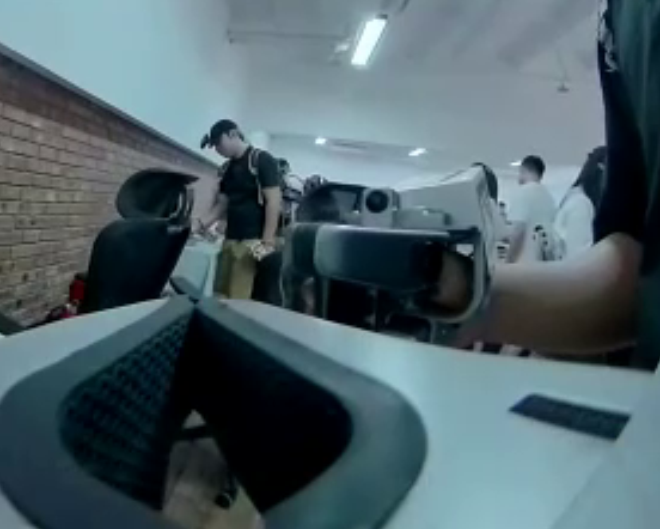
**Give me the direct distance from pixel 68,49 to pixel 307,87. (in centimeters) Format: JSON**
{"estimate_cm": 408.5}

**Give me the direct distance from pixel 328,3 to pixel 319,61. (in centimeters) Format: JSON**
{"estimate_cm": 175.4}

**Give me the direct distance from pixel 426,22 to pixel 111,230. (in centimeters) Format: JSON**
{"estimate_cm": 439.2}

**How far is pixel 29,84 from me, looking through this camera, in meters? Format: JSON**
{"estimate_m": 0.878}

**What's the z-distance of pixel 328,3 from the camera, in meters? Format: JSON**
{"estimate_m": 2.619}

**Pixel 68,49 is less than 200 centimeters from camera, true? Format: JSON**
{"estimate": true}

